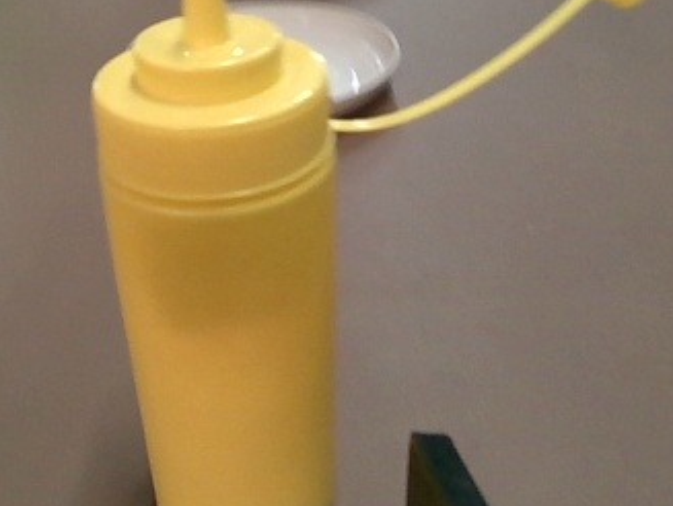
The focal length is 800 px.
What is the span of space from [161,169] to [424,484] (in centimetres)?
8.4

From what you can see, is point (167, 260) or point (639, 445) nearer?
point (167, 260)

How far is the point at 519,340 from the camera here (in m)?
0.357

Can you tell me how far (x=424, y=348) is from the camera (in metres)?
0.351

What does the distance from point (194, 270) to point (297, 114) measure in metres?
0.045

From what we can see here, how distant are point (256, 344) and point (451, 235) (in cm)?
22.4

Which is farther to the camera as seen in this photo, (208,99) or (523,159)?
(523,159)

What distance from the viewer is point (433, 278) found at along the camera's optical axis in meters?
0.390

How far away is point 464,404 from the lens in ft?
1.074

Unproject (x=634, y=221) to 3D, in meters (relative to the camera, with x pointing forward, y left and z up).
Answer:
(0.430, -0.151, 0.018)

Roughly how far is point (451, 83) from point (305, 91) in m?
0.401

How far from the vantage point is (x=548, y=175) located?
46.5 cm

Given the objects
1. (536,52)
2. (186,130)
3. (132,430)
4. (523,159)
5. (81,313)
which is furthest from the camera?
(536,52)

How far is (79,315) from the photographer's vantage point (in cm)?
36.3

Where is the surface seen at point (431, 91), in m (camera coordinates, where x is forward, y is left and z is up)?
(0.554, -0.065, 0.112)

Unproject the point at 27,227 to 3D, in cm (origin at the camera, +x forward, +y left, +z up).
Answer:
(41.9, 16.8, 1.3)

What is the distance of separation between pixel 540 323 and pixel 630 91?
10.13 inches

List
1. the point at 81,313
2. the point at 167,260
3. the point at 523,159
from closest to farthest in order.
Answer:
the point at 167,260 < the point at 81,313 < the point at 523,159

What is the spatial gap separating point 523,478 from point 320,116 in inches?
6.77

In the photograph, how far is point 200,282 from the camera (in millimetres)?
193

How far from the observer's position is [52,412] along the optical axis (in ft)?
1.037

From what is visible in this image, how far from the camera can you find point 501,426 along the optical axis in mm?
319

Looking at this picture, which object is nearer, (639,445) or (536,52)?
(639,445)
